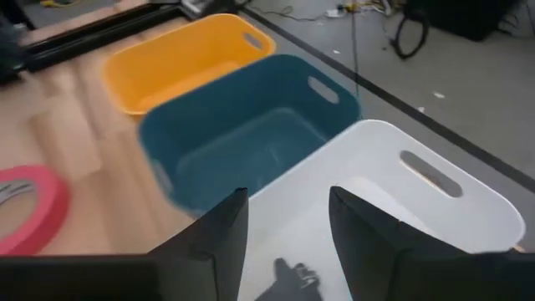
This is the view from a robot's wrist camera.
With the gripper as reference, the white bin @ (472, 218) sits to the right.
The approach depth from the fingertips to the white bin @ (472, 218) is about 79 mm.
